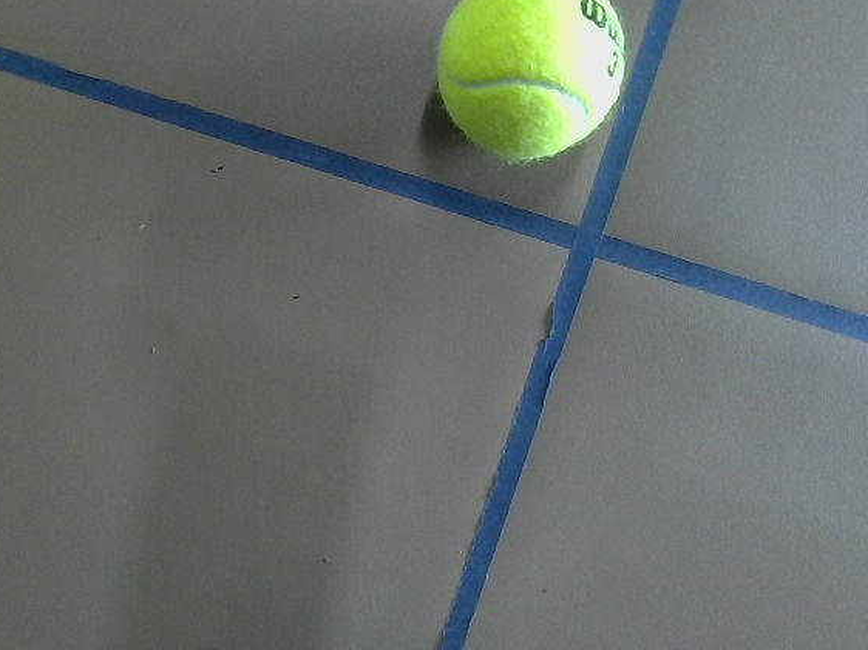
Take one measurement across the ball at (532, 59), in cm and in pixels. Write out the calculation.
Physical size ≈ 6.5 cm
Edges: (447, 108), (615, 12)
Apparent size = √((615 - 447)² + (108 - 12)²) = 193 px
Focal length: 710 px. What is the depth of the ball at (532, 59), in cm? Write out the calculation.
Depth = focal length · physical size / apparent size = 710 · 6.5 / 193 = 23.9 cm
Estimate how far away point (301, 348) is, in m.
0.310
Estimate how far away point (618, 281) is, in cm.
30.0
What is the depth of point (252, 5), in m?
0.308
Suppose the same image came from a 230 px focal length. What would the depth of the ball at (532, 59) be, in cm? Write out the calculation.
Depth = focal length · physical size / apparent size = 230 · 6.5 / 193 = 7.7 cm
